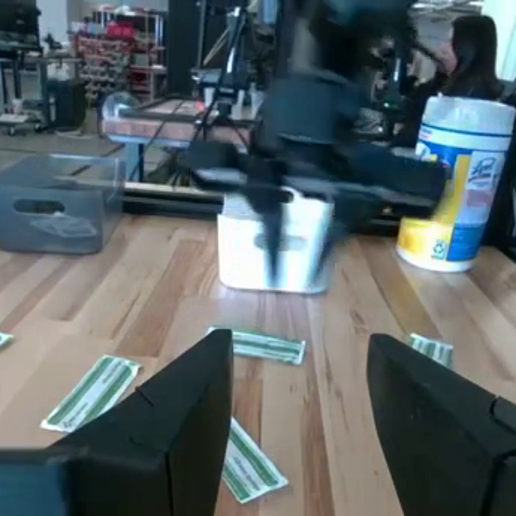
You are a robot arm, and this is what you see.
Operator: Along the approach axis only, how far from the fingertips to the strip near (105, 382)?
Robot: About 225 mm along the axis.
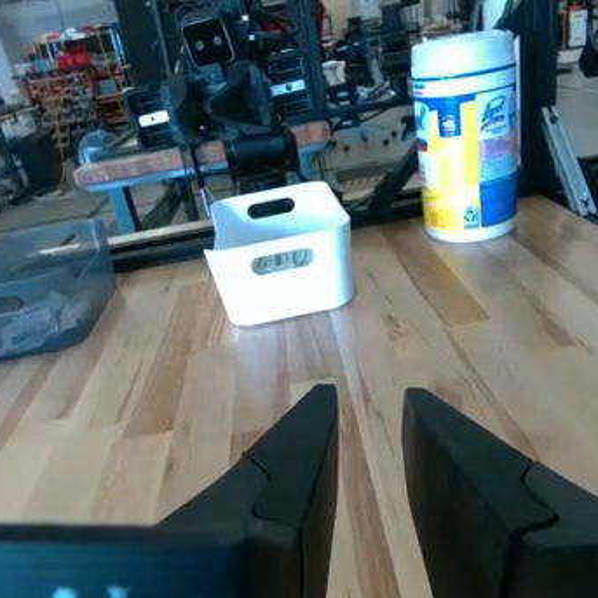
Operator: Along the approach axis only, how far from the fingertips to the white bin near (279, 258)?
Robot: About 406 mm along the axis.
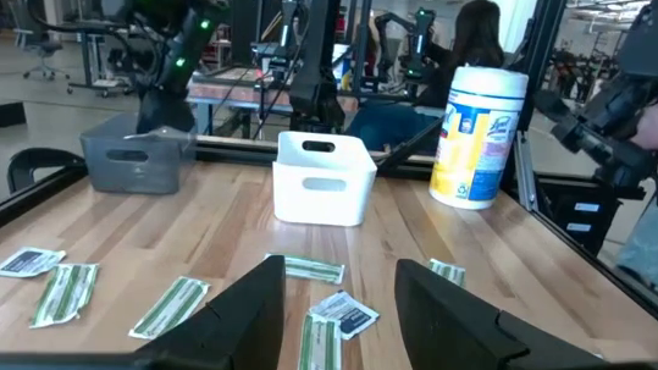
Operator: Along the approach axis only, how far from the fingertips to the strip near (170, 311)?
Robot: About 205 mm along the axis.
